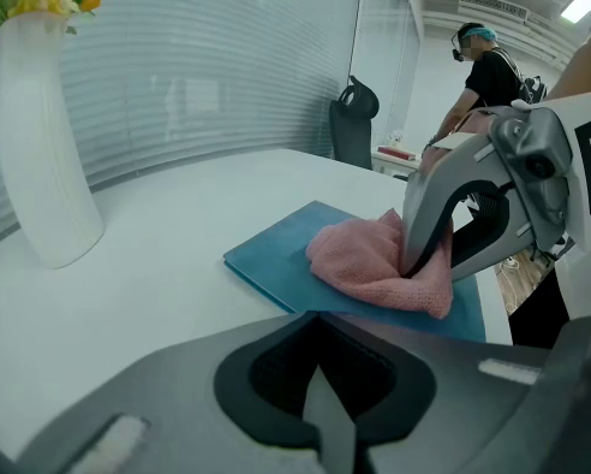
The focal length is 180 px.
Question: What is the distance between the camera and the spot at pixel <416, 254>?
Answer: 0.12 m

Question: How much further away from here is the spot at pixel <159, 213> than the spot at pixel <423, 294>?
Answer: 0.13 m

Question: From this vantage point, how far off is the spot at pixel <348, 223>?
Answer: 0.15 m

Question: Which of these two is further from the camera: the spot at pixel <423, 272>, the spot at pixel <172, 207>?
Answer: the spot at pixel <172, 207>

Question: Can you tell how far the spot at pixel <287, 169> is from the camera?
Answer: 0.42 m

